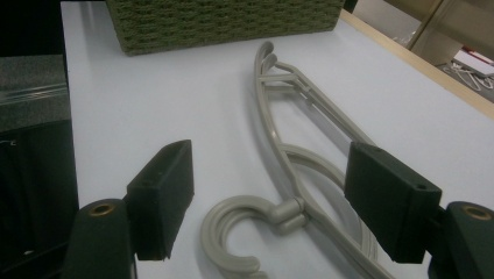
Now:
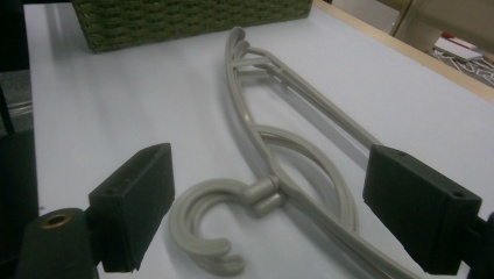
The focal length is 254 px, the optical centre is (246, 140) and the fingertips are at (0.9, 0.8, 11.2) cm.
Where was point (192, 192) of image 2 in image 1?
[222, 207]
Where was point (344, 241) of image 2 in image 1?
[361, 264]
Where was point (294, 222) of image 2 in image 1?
[315, 243]
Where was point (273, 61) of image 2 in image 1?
[300, 78]
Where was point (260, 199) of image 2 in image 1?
[286, 219]
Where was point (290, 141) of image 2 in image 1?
[315, 162]
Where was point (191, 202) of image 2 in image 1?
[220, 217]
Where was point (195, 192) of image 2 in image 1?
[224, 207]
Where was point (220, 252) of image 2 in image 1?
[249, 270]
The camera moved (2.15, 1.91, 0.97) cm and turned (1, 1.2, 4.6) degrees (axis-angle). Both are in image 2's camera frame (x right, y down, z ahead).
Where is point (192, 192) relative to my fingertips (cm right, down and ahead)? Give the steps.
Same point in image 1: (222, 207)
Lens distortion: small
With the camera's turn undone = (222, 207) rotated by (-1, -1.2, -4.6) degrees = (222, 214)
Shift in x = 222 − 192 = 30 px
Pixels from centre = 222 − 246 = -24 px
Depth = (focal length × move right − pixels from centre × move ahead) / shift = (254 × 2.15 − (-24) × 0.97) / 30 = (546.1 − (-23.28)) / 30 = 569.38 / 30 = 19.0 cm
Right of the camera = (x − centre x) × depth / focal length = (192 − 246) × 19.0 / 254 = -4.0 cm
Down from the camera = (y − centre y) × depth / focal length = (192 − 140) × 19.0 / 254 = 3.9 cm
Offset = (right, down, depth) − fingertips = (-4.0, 3.9, 19.0) − (0.9, 0.8, 11.2) = (-4.9, 3.1, 7.8) cm
Between the fingers? no
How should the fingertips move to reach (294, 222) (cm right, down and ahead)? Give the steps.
Same point in image 1: (315, 243)
Lens distortion: small
With the camera's turn undone = (315, 243) rotated by (-1, -1.2, -4.6) degrees = (318, 242)
Shift in x = 318 − 294 = 24 px
Pixels from centre = 318 − 246 = 72 px
Depth = (focal length × move right − pixels from centre × move ahead) / shift = (254 × 2.15 − 72 × 0.97) / 24 = (546.1 − 69.84) / 24 = 476.26 / 24 = 19.8 cm
Right of the camera = (x − centre x) × depth / focal length = (294 − 246) × 19.8 / 254 = 3.7 cm
Down from the camera = (y − centre y) × depth / focal length = (222 − 140) × 19.8 / 254 = 6.4 cm
Offset = (right, down, depth) − fingertips = (3.7, 6.4, 19.8) − (0.9, 0.8, 11.2) = (2.8, 5.6, 8.6) cm
Between the fingers? no
